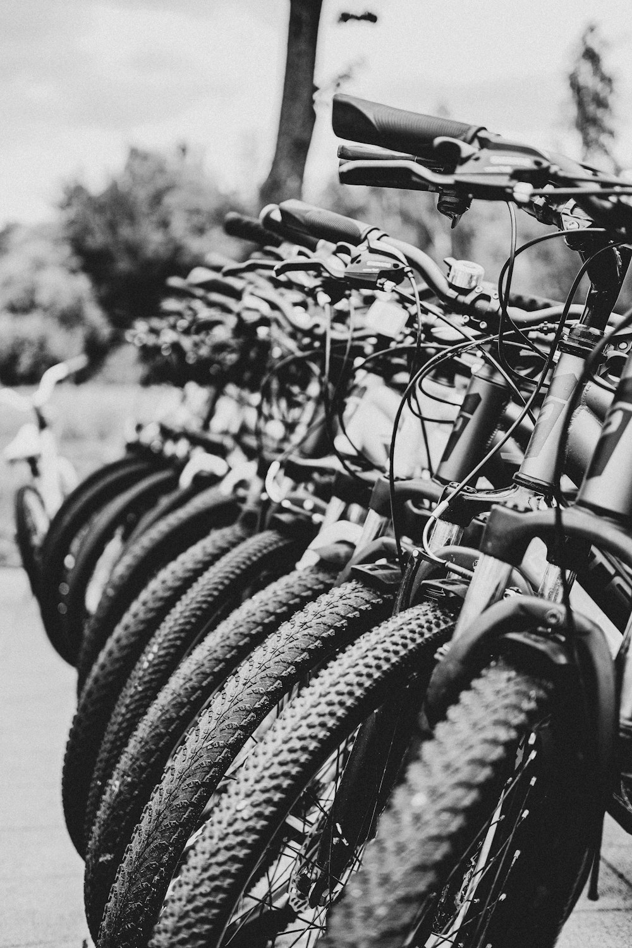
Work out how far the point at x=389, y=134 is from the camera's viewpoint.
100.0 centimetres
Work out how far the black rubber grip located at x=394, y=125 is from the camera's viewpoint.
99.5 centimetres
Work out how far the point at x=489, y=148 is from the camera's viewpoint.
96.8 centimetres
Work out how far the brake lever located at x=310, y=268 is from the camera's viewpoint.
132.1 centimetres
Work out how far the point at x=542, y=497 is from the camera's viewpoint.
108.9 centimetres
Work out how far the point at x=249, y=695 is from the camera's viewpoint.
115.1 centimetres
